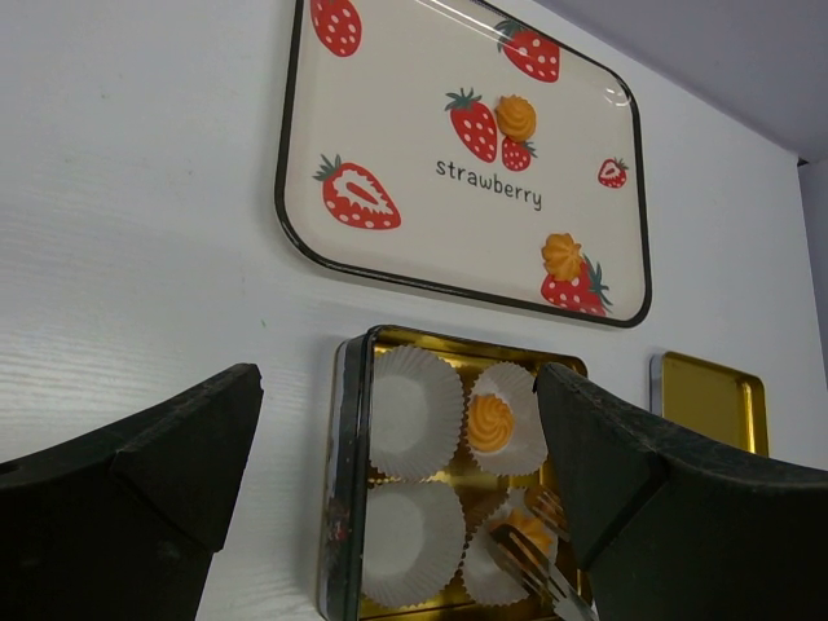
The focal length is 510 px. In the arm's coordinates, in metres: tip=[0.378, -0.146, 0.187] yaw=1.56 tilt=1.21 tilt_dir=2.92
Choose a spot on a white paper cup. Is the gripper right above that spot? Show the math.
White paper cup: pixel (418, 388)
Spot straight below the gripper: (262, 413)
Offset right in the image ≈ 0.100 m
Offset up in the image ≈ 0.020 m
Image right, in the arm's axes = (cos(yaw), sin(yaw)) = (cos(1.56), sin(1.56)) = (0.011, 1.000)
Image up, in the arm's axes = (-sin(yaw), cos(yaw)) = (-1.000, 0.011)
Move = offset right · image right + offset up · image up = 0.100 · (0.011, 1.000) + 0.020 · (-1.000, 0.011) = (-0.019, 0.100) m
Target = tip + move = (0.378, -0.146) + (-0.019, 0.100) = (0.359, -0.046) m
Length of the move = √((-0.019)² + 0.100²) = 0.102 m
Lined up (within 0.02 m)? 0.102 ≥ 0.02, so no
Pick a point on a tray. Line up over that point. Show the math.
Tray: pixel (401, 188)
Spot straight below the gripper: (262, 413)
Offset right in the image ≈ 0.084 m
Offset up in the image ≈ 0.164 m
Image right, in the arm's axes = (cos(yaw), sin(yaw)) = (cos(1.56), sin(1.56)) = (0.011, 1.000)
Image up, in the arm's axes = (-sin(yaw), cos(yaw)) = (-1.000, 0.011)
Move = offset right · image right + offset up · image up = 0.084 · (0.011, 1.000) + 0.164 · (-1.000, 0.011) = (-0.163, 0.086) m
Target = tip + move = (0.378, -0.146) + (-0.163, 0.086) = (0.215, -0.060) m
Length of the move = √((-0.163)² + 0.086²) = 0.184 m
Already lined up (within 0.02 m)? 0.184 ≥ 0.02, so no
